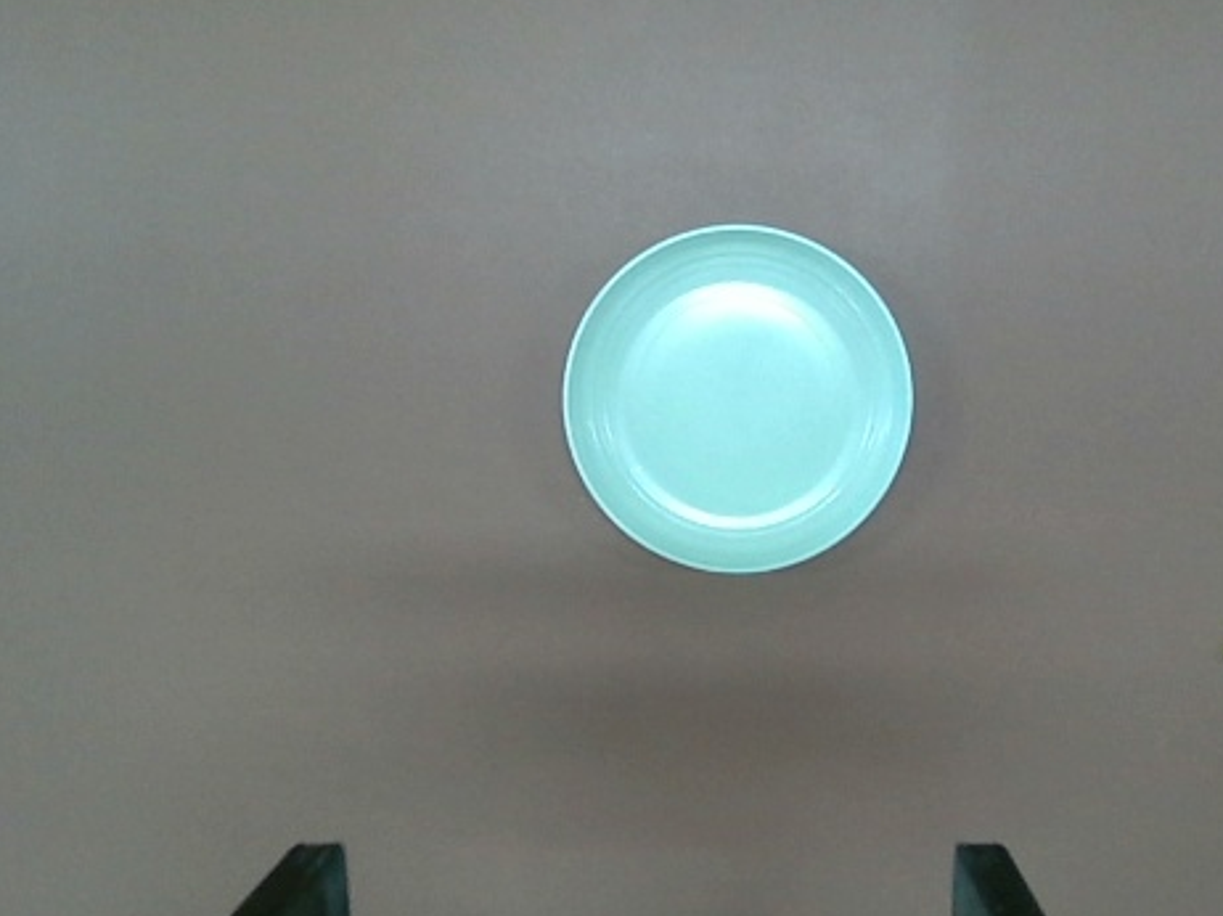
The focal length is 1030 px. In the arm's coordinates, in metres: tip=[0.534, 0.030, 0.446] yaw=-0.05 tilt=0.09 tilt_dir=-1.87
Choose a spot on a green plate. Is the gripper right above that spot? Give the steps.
Green plate: at (737, 385)
Going straight down, the gripper lands at: (716, 453)
Error right in the image ~ 0.013 m
Error up in the image ~ 0.039 m
Image right, in the arm's axes = (cos(yaw), sin(yaw)) = (cos(-0.05), sin(-0.05)) = (0.999, -0.050)
Image up, in the arm's axes = (-sin(yaw), cos(yaw)) = (0.050, 0.999)
Move = error right * image right + error up * image up = 0.013 * (0.999, -0.050) + 0.039 * (0.050, 0.999) = (0.015, 0.038) m
New position = tip + move = (0.534, 0.030) + (0.015, 0.038) = (0.549, 0.068) m
Distance to move = sqrt(0.015**2 + 0.038**2) = 0.041 m
Lined up (within 0.02 m)? 0.041 >= 0.02, so no
